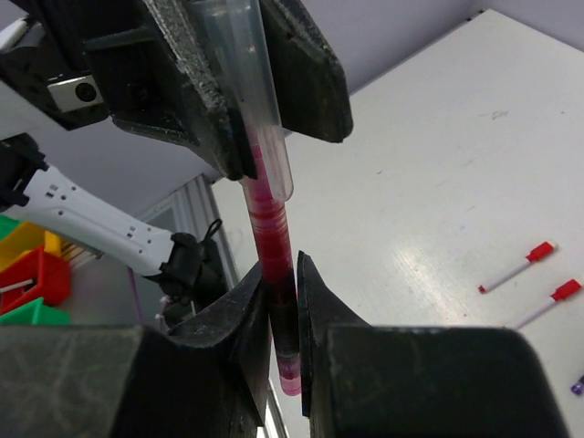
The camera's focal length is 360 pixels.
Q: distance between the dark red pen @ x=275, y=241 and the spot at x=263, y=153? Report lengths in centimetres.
2.6 cm
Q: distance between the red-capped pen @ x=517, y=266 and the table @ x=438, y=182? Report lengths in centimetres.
17.5 cm
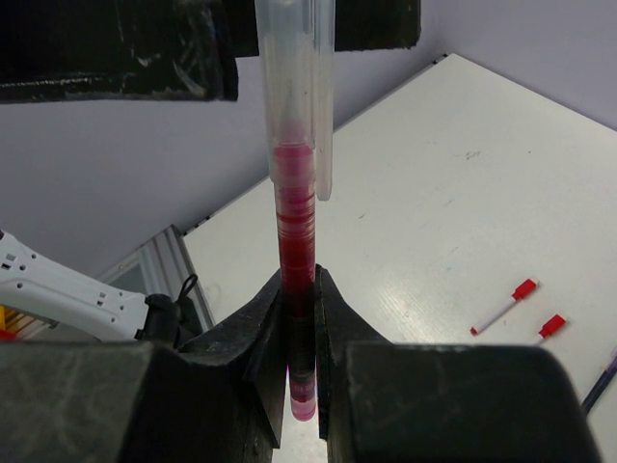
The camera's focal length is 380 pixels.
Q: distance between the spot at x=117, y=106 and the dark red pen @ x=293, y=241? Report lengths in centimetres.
64.0 cm
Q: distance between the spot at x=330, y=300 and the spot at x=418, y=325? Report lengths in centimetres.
45.7 cm
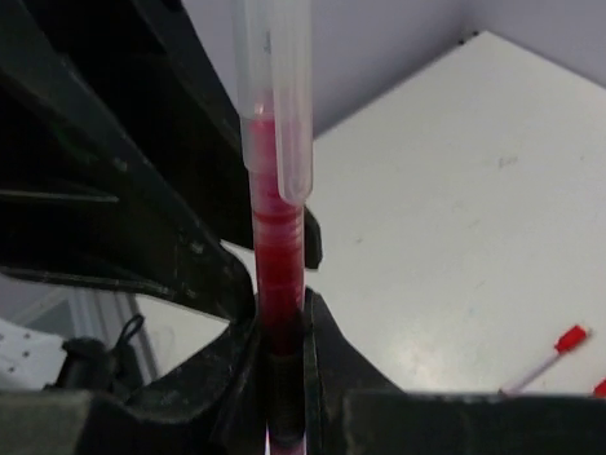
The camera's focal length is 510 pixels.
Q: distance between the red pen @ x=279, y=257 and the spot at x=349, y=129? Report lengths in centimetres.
71.6 cm
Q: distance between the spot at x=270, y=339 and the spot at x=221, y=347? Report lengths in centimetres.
1.4 cm
